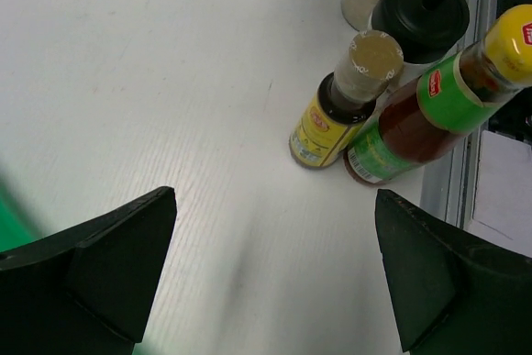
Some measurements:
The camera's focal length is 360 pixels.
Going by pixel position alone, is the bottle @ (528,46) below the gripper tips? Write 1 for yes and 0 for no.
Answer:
0
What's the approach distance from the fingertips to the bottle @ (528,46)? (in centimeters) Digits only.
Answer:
4.3
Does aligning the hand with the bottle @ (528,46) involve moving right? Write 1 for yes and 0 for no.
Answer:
1
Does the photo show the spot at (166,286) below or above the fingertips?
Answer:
below
